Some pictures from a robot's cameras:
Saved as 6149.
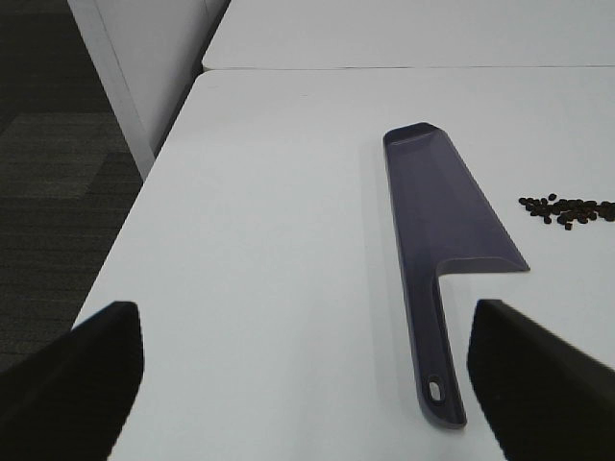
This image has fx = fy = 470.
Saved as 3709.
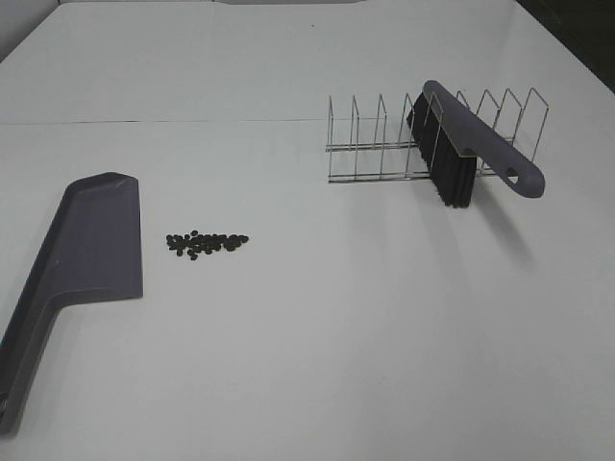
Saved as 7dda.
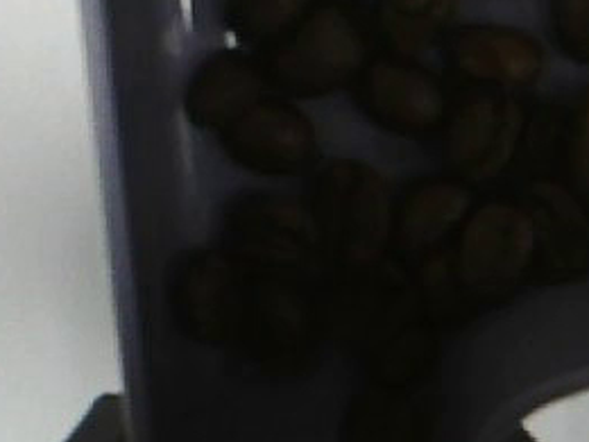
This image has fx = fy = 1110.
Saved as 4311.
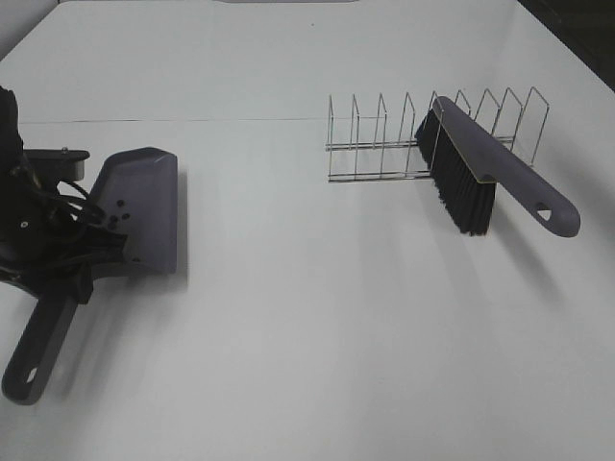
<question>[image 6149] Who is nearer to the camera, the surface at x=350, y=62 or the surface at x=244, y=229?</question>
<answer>the surface at x=244, y=229</answer>
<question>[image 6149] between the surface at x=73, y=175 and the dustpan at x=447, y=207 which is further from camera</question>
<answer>the surface at x=73, y=175</answer>
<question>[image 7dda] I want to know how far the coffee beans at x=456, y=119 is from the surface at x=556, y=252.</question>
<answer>about 20 mm</answer>
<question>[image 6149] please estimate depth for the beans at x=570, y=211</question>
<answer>about 465 mm</answer>
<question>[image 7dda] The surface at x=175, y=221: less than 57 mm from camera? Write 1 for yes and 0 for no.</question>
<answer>0</answer>
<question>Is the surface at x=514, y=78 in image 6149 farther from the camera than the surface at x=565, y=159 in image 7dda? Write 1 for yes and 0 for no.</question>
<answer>1</answer>
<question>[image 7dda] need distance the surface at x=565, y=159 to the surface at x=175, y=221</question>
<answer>about 47 mm</answer>
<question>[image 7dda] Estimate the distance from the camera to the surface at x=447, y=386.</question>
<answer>about 130 mm</answer>
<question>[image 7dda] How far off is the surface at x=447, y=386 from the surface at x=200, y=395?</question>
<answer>about 30 mm</answer>
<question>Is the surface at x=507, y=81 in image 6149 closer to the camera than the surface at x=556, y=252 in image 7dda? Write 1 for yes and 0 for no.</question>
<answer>0</answer>
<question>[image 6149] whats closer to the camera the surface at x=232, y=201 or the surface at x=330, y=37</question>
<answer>the surface at x=232, y=201</answer>
